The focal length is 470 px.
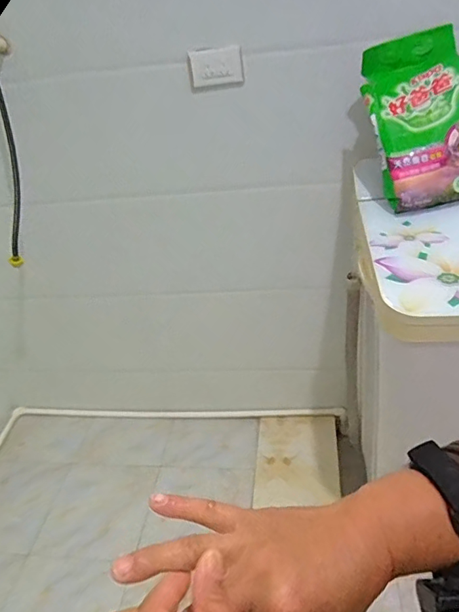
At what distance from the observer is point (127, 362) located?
161.7 centimetres

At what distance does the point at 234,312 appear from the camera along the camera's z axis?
146.7cm

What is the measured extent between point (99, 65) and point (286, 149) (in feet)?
1.539

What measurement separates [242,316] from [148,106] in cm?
65.6

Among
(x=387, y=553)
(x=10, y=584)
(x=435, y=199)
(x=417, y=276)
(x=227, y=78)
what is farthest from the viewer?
(x=10, y=584)

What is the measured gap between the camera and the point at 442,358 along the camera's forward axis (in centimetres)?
79.6

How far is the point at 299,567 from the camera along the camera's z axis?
0.262m

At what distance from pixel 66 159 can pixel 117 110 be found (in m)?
0.202

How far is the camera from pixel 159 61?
1061 millimetres

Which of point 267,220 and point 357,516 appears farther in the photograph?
point 267,220

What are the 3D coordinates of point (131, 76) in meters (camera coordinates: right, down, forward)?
(-0.226, -0.529, 1.086)

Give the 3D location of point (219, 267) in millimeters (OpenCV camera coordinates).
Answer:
(-28, -115, 1395)

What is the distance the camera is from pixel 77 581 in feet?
4.139

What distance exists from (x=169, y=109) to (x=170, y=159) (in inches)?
5.12

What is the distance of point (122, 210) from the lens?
4.379 ft

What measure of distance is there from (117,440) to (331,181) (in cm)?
109.6

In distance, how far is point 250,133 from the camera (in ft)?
3.743

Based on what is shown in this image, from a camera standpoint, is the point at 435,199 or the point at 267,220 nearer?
the point at 435,199

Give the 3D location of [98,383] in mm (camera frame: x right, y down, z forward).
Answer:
(-460, 272, 1651)

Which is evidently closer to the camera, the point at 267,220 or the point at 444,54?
the point at 444,54

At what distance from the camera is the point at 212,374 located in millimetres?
1579

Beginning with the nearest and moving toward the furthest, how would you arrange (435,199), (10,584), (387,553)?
1. (387,553)
2. (435,199)
3. (10,584)

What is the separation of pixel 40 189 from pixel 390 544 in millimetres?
1276
